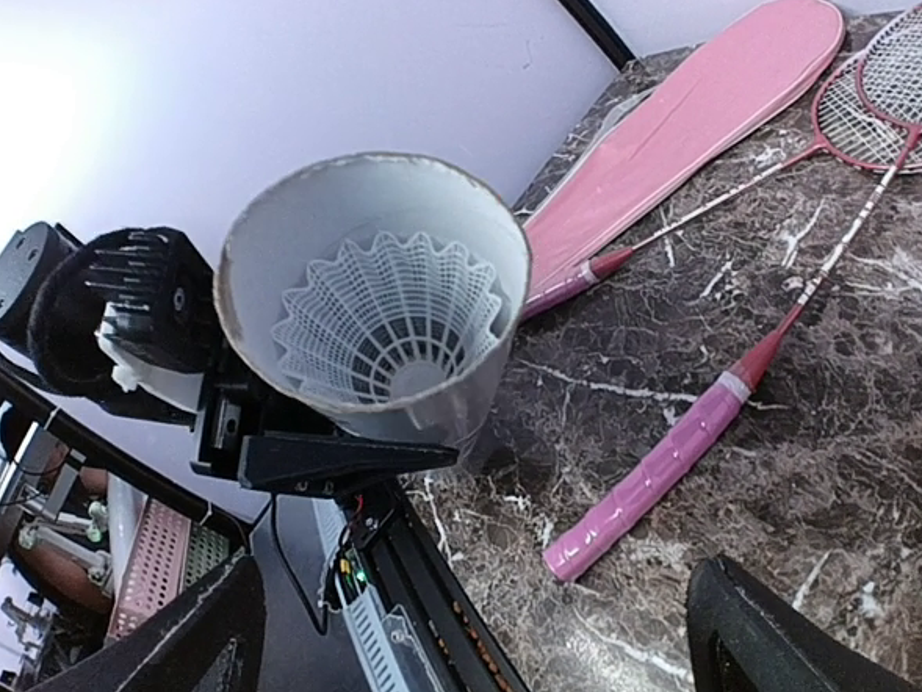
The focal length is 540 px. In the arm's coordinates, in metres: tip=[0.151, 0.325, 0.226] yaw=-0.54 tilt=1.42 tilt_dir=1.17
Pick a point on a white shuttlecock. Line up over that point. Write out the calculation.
White shuttlecock: at (387, 320)
Spot straight below the gripper: (776, 688)
Gap right in the picture: about -0.023 m
Gap up in the picture: about 0.091 m
Picture right, in the arm's axes = (cos(yaw), sin(yaw)) = (cos(-0.54), sin(-0.54)) = (0.858, -0.514)
Picture up, in the arm's axes = (-sin(yaw), cos(yaw)) = (0.514, 0.858)
Move = gap right * picture right + gap up * picture up = -0.023 * (0.858, -0.514) + 0.091 * (0.514, 0.858) = (0.027, 0.090) m
Target = tip + move = (0.151, 0.325) + (0.027, 0.090) = (0.178, 0.415) m
Distance to move = sqrt(0.027^2 + 0.090^2) = 0.094 m
Lined up already (within 0.02 m)? 0.094 >= 0.02, so no
